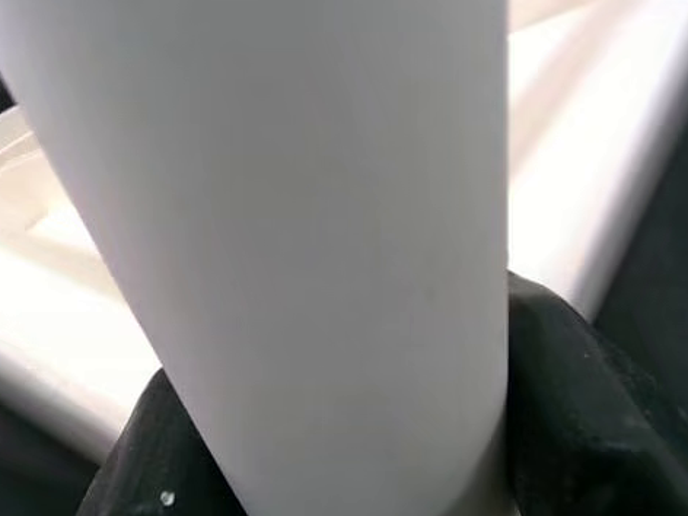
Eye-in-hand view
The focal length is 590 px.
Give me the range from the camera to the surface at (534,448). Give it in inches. 2.4 inches
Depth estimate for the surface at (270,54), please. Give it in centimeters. 4.9 centimeters
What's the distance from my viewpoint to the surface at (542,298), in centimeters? 7.4 centimeters
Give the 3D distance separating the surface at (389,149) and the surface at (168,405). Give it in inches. 1.5 inches
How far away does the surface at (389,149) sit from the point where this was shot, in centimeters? 5.5 centimeters
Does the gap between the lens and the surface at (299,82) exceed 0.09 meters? no
